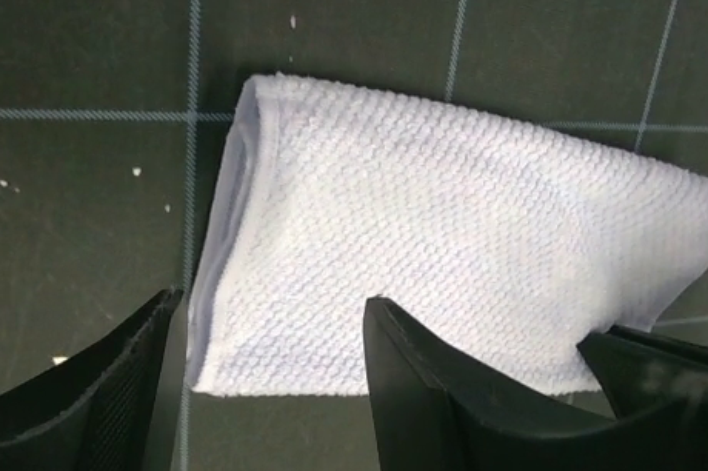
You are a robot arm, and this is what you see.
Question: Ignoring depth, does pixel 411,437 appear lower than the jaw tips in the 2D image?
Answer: Yes.

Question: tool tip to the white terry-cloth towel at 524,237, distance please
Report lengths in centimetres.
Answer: Close to 15.8cm.

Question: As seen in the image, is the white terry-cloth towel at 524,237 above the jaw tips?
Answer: Yes.

